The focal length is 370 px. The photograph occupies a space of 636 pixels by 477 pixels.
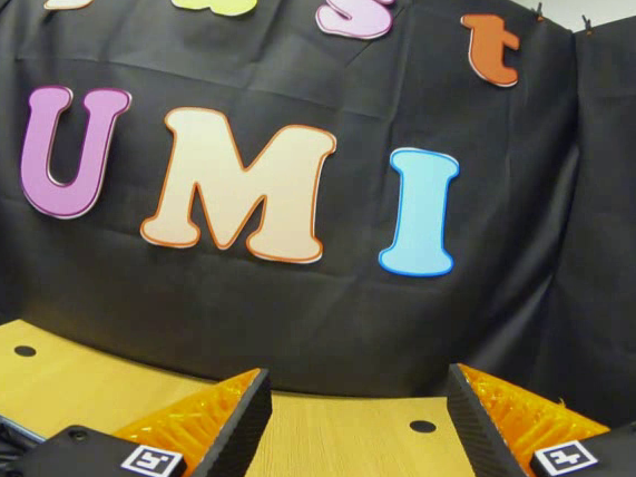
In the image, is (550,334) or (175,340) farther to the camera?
(550,334)

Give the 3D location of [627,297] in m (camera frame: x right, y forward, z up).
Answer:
(0.710, 0.582, -0.177)

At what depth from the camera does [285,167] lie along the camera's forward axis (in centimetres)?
67.3

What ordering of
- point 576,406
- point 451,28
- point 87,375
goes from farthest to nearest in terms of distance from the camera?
point 451,28, point 576,406, point 87,375

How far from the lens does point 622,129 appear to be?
646 millimetres

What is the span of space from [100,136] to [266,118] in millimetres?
345

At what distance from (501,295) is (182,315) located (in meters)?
0.719

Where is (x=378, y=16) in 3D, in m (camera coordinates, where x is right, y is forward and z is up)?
(0.131, 0.701, 0.617)

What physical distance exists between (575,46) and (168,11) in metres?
1.253

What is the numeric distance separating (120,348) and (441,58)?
107.0 centimetres

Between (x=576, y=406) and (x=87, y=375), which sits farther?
(x=576, y=406)

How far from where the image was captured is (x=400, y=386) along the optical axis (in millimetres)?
741

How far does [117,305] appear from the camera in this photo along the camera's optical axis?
24.95 inches

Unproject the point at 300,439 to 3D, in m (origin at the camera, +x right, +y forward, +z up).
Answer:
(-0.045, 0.551, -0.416)

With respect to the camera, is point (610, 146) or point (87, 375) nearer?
point (87, 375)

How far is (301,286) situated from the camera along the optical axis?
68.0cm

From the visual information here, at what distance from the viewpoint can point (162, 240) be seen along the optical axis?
0.630 meters

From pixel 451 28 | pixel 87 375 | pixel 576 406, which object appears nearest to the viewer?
pixel 87 375

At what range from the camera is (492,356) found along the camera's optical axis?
777 millimetres

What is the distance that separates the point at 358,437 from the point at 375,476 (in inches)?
4.74

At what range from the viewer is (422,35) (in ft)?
2.372

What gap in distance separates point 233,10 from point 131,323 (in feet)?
2.651

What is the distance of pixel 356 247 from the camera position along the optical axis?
692 millimetres
